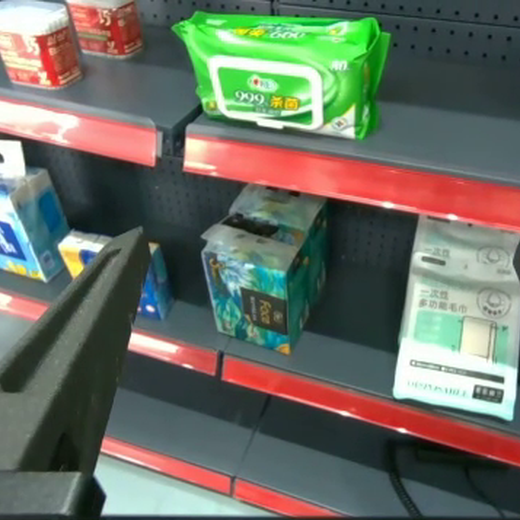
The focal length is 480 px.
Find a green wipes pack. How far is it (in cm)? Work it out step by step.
Position in the image: (283, 73)
Edge pixels: (194, 72), (380, 79)
Apparent size = √((380 − 194)² + (79 − 72)²) = 186 px
Actual size ≈ 18.6 cm
Distance = focal length × actual size ÷ apparent size = 480 × 18.6 ÷ 186 = 48.0 cm
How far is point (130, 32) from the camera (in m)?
0.623
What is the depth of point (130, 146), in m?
0.512
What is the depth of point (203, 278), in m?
0.873
